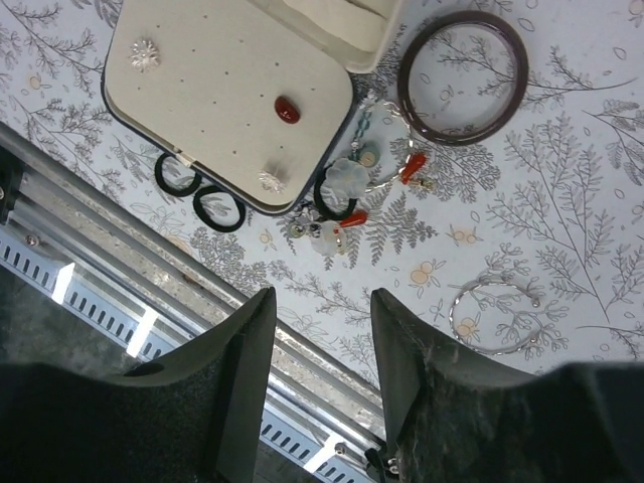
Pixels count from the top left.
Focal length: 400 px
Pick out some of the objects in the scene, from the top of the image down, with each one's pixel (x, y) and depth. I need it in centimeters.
1. brown bangle: [500, 27]; 23.1 cm
2. silver flower earring: [145, 57]; 24.7 cm
3. beige jewelry box: [254, 97]; 24.4 cm
4. silver open bracelet: [392, 108]; 25.9 cm
5. red oval stone: [285, 109]; 23.9 cm
6. white flower earring: [348, 179]; 27.5 cm
7. silver flower earring: [271, 182]; 26.1 cm
8. black hair tie: [163, 185]; 31.5 cm
9. black hair tie: [319, 202]; 29.2 cm
10. black hair tie: [199, 209]; 31.5 cm
11. red oval stone: [359, 217]; 28.8 cm
12. white flower earring: [329, 238]; 29.9 cm
13. silver open bracelet: [476, 285]; 29.5 cm

